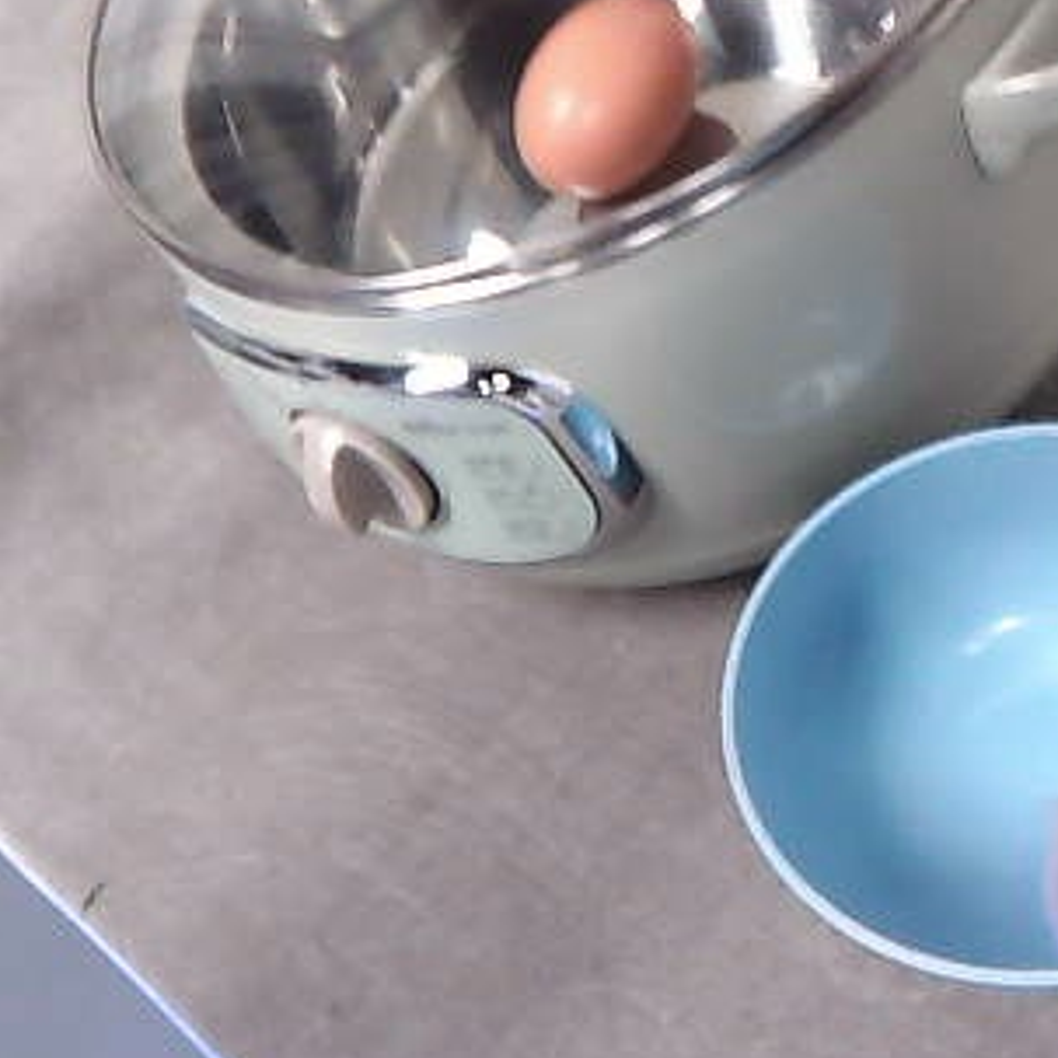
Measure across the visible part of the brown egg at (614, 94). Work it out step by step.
Actual size ≈ 4.5 cm
Opposite edges: (518, 94), (693, 94)
Size in pixels = 693 - 518 = 175 px
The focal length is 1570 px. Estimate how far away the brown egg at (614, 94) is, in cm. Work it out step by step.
Depth = focal length · actual size / size in pixels = 1570 · 4.5 / 175 = 40.4 cm
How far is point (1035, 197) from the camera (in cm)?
33.6
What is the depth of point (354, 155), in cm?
46.8
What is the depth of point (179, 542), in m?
0.50
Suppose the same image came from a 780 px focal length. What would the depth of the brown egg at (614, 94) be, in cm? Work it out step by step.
Depth = focal length · actual size / size in pixels = 780 · 4.5 / 175 = 20.1 cm
